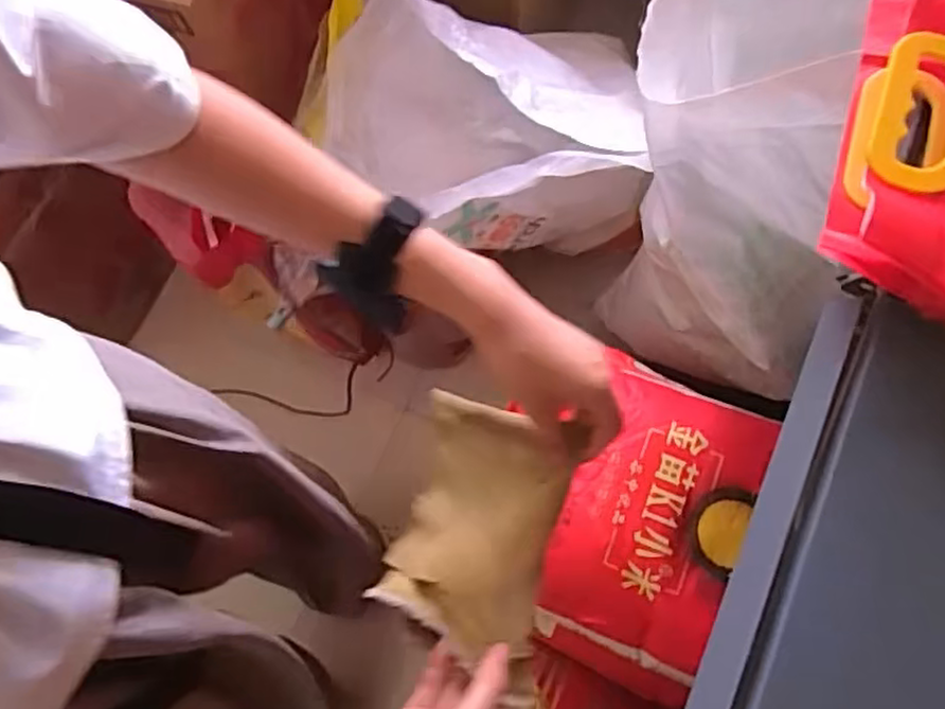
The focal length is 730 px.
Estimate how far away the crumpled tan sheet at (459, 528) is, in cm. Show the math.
Edges: (525, 416), (450, 649)
Real size ≈ 17.6 cm
Size in pixels = √((525 - 450)² + (649 - 416)²) = 245 px
Depth = focal length × real size / size in pixels = 730 × 17.6 / 245 = 52.4 cm
